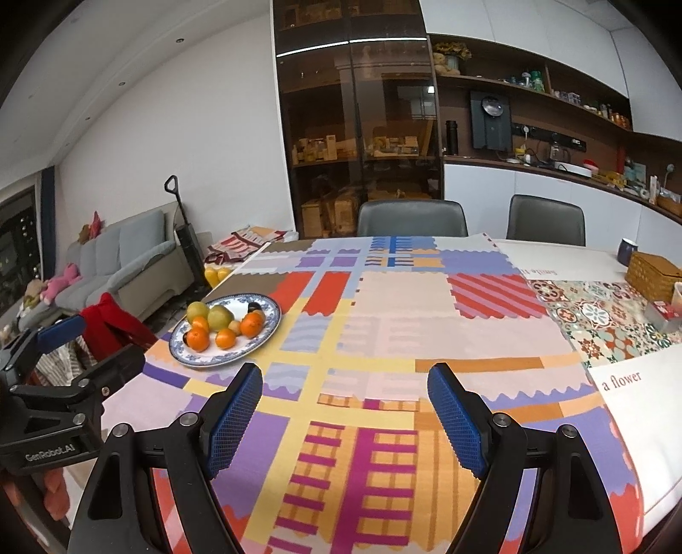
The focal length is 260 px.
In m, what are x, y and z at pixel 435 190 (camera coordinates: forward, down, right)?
(1.321, -0.572, 0.499)

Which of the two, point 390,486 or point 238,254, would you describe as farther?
point 238,254

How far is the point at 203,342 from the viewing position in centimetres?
37.6

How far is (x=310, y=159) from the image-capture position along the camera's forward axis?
1.376 metres

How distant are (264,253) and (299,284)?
282 mm

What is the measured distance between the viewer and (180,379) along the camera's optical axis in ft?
1.091

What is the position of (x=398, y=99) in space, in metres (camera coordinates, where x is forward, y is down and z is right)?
(1.113, -1.050, 0.288)

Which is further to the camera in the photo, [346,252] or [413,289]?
[346,252]

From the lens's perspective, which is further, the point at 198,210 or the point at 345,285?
the point at 198,210

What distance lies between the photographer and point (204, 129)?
5.041 feet

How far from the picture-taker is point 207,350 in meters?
0.386

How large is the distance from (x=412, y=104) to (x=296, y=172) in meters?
0.767

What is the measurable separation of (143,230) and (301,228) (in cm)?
160.3

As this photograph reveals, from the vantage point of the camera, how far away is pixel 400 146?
1.289 m

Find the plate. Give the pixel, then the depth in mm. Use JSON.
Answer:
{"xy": [264, 336], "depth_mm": 396}

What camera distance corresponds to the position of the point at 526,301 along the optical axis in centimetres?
42.7

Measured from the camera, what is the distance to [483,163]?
3.421ft

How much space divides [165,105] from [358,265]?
239.6 centimetres
